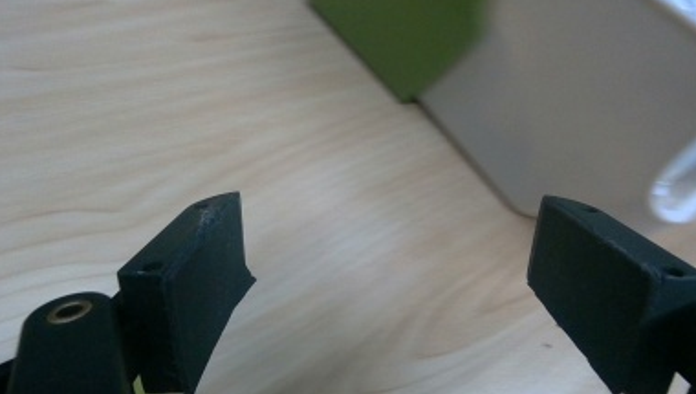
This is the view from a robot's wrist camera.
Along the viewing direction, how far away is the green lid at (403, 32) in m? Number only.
0.220
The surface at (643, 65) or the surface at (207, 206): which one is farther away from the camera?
surface at (643, 65)
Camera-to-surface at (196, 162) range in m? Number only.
0.199
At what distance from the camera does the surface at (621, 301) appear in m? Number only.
0.071
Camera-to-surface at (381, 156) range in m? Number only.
0.222
